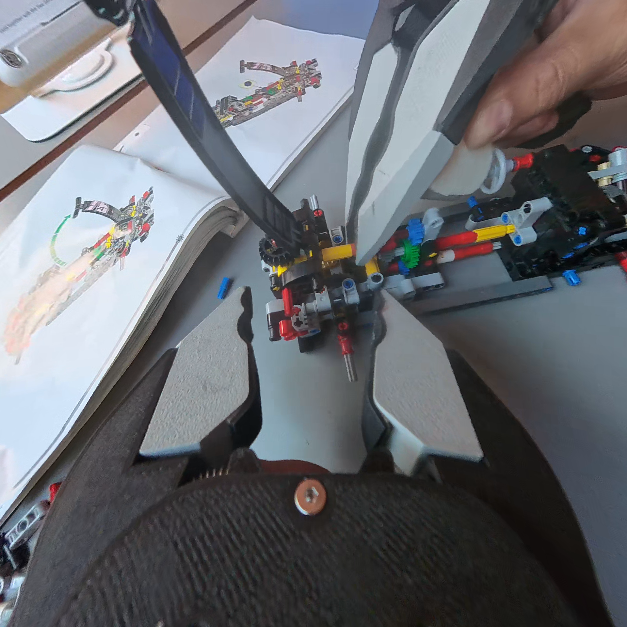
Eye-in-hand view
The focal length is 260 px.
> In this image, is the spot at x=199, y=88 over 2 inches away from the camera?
Yes
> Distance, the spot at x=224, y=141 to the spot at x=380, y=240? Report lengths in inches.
About 3.2 inches, straight-line.
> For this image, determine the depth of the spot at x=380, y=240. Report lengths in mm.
Somewhere near 132 millimeters.
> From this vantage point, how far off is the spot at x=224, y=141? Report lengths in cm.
Somewhere near 8.9 centimeters.
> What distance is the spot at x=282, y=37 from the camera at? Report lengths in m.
Looks like 0.309 meters.
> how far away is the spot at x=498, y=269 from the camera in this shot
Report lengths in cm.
It's 16.8 centimeters away.
